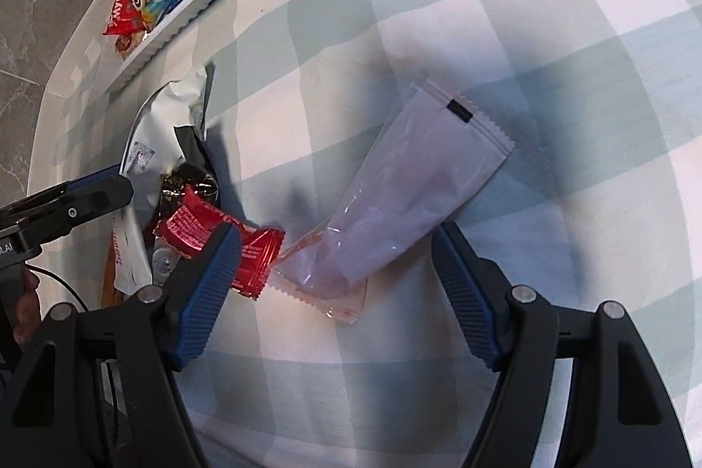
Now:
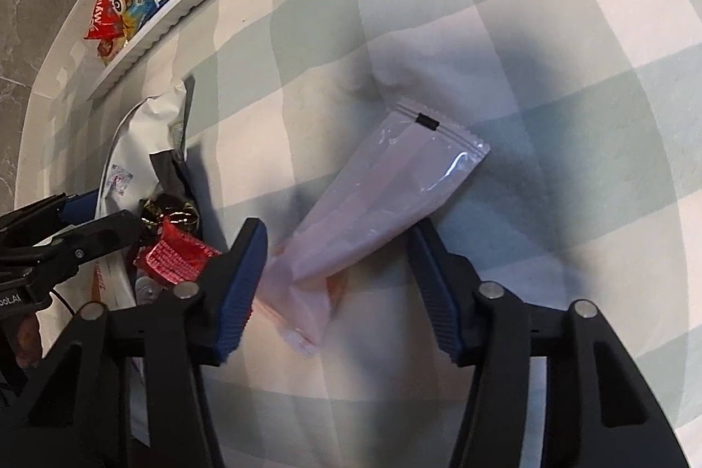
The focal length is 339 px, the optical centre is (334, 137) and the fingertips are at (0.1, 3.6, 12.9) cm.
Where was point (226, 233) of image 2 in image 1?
[244, 203]
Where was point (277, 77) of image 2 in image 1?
[295, 58]
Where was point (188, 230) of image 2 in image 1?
[207, 200]
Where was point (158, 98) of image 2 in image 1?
[179, 82]
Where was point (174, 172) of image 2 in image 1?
[196, 146]
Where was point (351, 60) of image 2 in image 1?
[363, 39]
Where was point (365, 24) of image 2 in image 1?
[375, 8]
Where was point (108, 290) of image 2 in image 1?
[125, 265]
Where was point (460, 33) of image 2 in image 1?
[460, 12]
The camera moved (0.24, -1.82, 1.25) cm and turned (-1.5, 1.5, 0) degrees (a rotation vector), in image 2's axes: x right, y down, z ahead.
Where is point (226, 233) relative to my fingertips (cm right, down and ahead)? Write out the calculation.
In image 1: (244, 203)
Lens distortion: too large to triangulate
Depth ~ 16.7 cm
Right of the camera ~ -5.7 cm
Down from the camera ~ 5.0 cm
Offset = (right, down, depth) - fingertips = (-5.7, 5.0, 16.7) - (0.1, 3.6, 12.9) = (-5.8, 1.4, 3.8) cm
Is that point where the fingertips would close? no
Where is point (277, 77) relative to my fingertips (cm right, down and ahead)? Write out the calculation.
In image 1: (295, 58)
Lens distortion: small
Without the rotation = (295, 58) rotated by (1.5, -1.5, 0) degrees = (286, 48)
Parallax in y = 48 - 77 = -29 px
Pixels from centre = 48 - 137 = -89 px
Depth = (focal length * move down - pixels from centre * move ahead) / parallax = (339 * (-1.82) - (-89) * 1.25) / (-29) = (-616.98 - (-111.25)) / (-29) = -505.73 / (-29) = 17.4 cm
Right of the camera = (x - centre x) * depth / focal length = (277 - 334) * 17.4 / 339 = -2.9 cm
Down from the camera = (y - centre y) * depth / focal length = (77 - 137) * 17.4 / 339 = -3.1 cm
Offset = (right, down, depth) - fingertips = (-2.9, -3.1, 17.4) - (0.1, 3.6, 12.9) = (-3.0, -6.7, 4.5) cm
Is that point where the fingertips would close? no
